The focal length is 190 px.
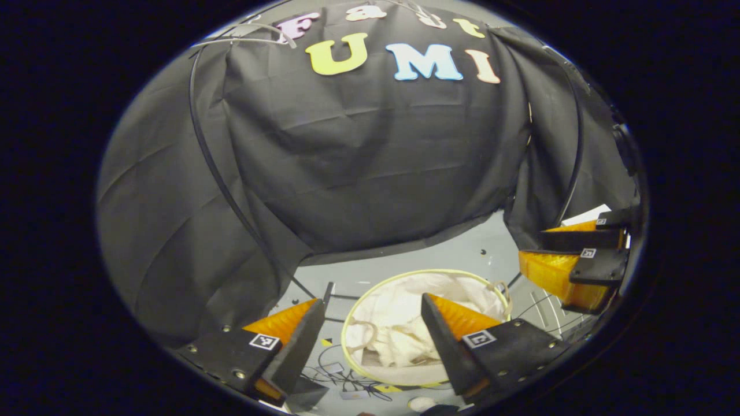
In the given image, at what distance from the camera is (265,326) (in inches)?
3.16

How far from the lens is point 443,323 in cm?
9.0

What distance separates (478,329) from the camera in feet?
0.242

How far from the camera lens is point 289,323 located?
0.298 feet

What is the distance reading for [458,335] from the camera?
0.074 m
